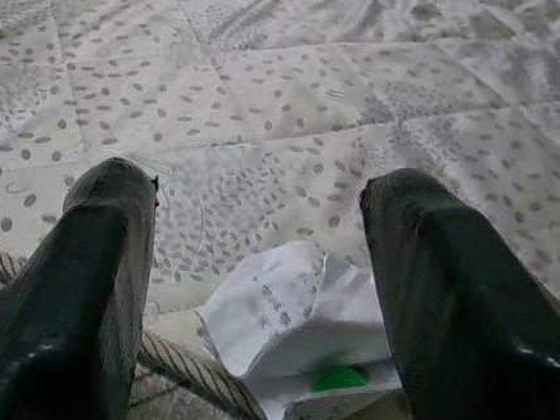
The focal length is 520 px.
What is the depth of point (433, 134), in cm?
33.3
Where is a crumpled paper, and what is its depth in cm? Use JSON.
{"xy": [303, 335], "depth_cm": 17.9}
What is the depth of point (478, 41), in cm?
43.5
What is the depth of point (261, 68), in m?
0.368
